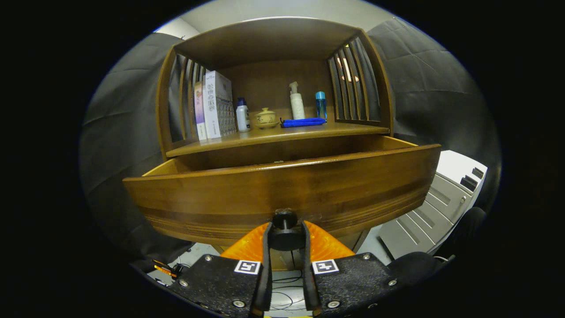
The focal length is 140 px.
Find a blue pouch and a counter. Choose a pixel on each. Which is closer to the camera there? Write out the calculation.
Blue pouch: at (303, 122), depth: about 42.5 cm
Counter: at (273, 134), depth: about 27.3 cm
Comparison: 27.3 < 42.5
Closer: counter
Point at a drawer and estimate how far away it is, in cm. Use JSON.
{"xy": [283, 194], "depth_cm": 13.7}
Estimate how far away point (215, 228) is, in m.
0.150
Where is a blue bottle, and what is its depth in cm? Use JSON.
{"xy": [321, 104], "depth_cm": 46.6}
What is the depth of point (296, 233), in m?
0.114
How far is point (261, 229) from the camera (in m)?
0.120
